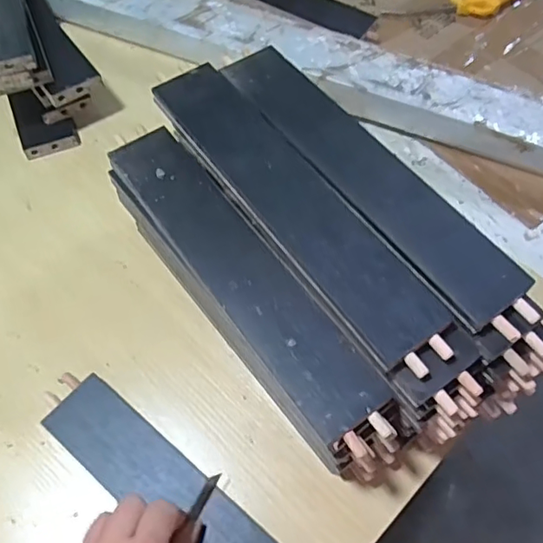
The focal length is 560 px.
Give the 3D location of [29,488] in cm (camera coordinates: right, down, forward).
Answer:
(-18.6, 16.6, 43.1)

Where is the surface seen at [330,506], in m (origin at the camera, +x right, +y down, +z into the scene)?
(0.044, 0.178, 0.426)

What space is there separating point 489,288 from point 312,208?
0.127 meters

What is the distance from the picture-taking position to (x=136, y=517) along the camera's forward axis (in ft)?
1.175

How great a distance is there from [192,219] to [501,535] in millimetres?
1114

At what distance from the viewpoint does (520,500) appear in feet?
4.057

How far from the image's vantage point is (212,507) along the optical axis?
410 millimetres

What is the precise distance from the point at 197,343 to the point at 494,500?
1.009m

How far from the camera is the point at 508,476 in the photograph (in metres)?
1.255

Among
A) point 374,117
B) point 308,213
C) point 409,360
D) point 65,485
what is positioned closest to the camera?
point 409,360

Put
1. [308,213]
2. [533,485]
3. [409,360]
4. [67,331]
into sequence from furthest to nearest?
1. [533,485]
2. [67,331]
3. [308,213]
4. [409,360]

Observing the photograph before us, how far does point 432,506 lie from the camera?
1178mm

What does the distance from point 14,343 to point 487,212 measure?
1.548 feet

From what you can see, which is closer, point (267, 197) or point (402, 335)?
point (402, 335)

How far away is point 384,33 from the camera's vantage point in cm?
70.8

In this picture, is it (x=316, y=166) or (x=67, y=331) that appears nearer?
(x=316, y=166)

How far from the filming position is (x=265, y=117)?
43.1cm

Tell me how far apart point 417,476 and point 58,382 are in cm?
30.0

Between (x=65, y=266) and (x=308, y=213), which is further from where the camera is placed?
(x=65, y=266)

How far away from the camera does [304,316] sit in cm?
38.5

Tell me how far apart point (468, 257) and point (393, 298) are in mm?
60

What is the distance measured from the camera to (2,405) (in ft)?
1.518

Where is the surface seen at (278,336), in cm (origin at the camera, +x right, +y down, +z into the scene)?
(0.5, 4.4, 37.8)
